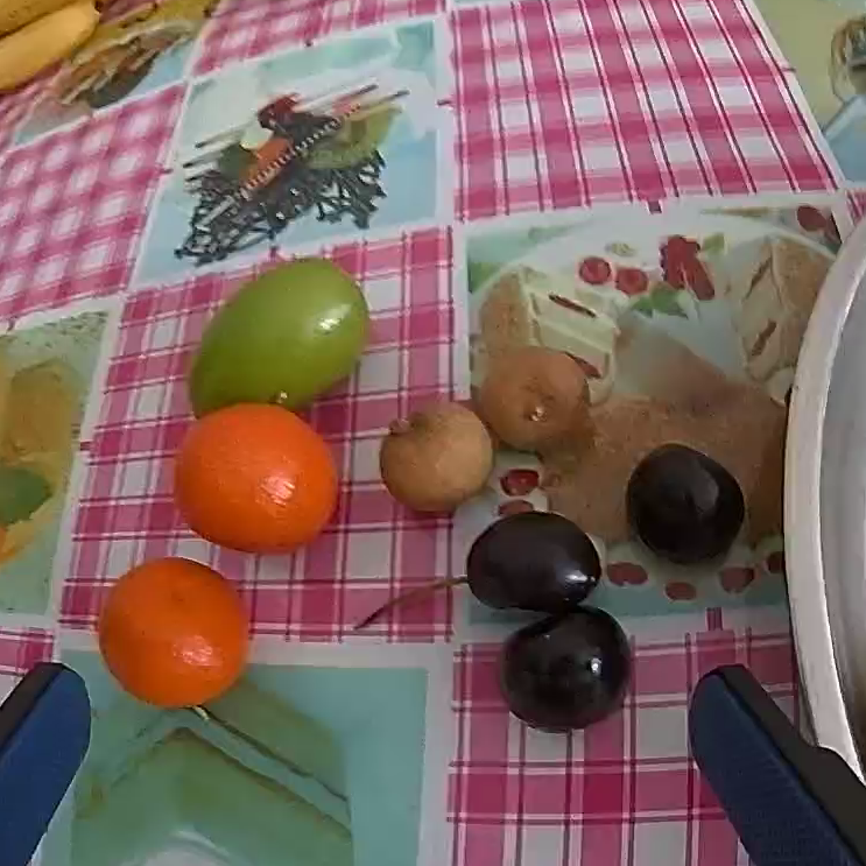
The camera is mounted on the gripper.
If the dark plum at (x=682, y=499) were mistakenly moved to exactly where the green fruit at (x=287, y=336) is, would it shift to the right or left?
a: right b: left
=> b
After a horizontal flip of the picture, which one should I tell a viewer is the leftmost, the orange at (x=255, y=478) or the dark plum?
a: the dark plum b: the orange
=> a
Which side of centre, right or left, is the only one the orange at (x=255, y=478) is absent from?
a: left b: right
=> b
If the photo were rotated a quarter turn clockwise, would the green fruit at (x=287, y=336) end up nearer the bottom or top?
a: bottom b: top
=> b
